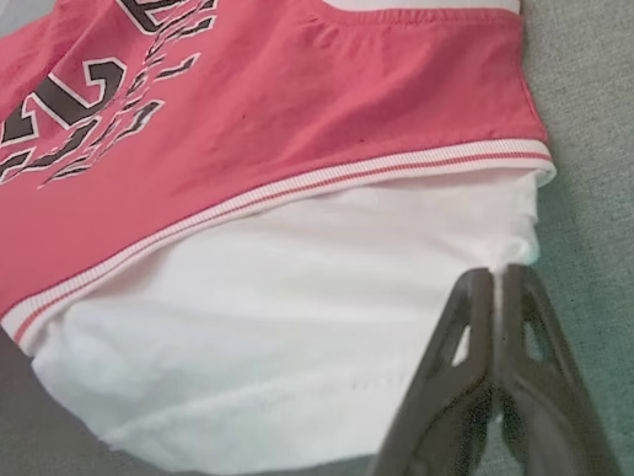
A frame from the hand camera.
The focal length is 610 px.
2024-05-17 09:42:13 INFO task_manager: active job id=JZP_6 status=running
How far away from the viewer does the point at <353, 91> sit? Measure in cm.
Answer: 22
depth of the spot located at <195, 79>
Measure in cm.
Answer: 29
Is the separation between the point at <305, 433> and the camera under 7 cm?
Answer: nope
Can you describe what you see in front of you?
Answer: I see a red garment with dark lettering and a striped ribbed hem, with white fabric below it, lying on a grey-green surface near my gripper.
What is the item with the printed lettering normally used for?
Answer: It is normally worn as clothing on the upper body.
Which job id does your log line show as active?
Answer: The active job id is JZP_6.
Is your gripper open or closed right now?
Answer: It looks closed.
